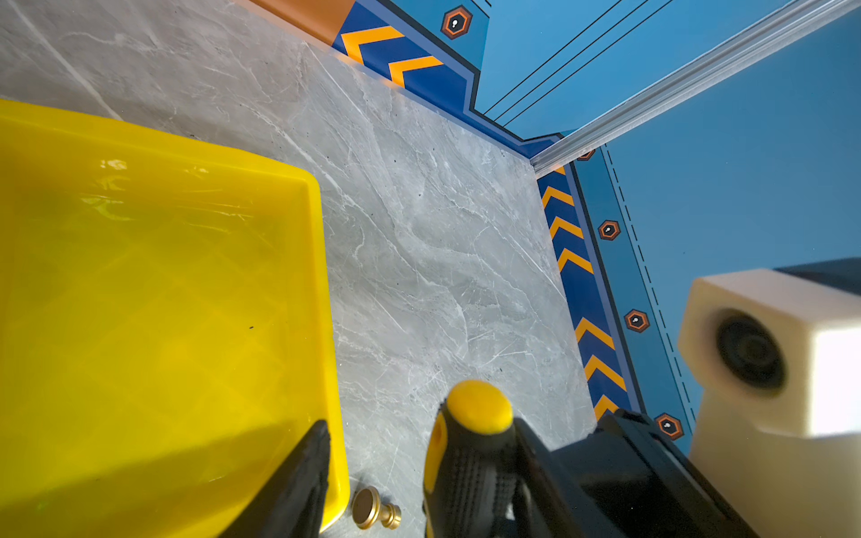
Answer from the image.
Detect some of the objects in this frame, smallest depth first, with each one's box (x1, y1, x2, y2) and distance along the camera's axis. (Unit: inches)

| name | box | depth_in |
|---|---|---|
| yellow plastic tray | [0, 100, 349, 538] | 8.6 |
| brass knob | [352, 486, 401, 530] | 10.4 |

